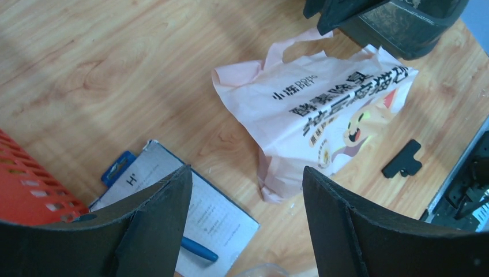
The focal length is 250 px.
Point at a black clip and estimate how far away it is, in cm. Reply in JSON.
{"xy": [403, 164], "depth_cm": 46.1}
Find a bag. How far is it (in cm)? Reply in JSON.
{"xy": [315, 104], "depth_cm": 24.9}
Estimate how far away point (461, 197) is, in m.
0.491
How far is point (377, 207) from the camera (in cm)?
8.9
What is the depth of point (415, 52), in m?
0.417
